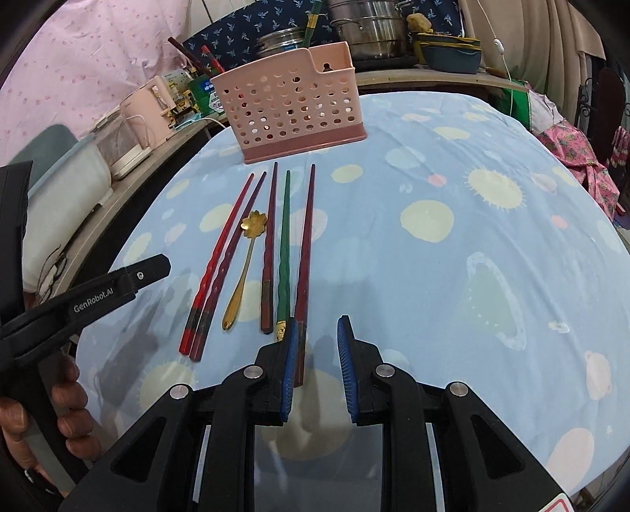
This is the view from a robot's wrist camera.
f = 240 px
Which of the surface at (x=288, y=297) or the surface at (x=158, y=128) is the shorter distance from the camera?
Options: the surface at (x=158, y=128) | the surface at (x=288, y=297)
the surface at (x=288, y=297)

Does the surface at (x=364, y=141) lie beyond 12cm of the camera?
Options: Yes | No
Yes

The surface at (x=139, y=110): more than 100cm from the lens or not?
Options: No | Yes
No

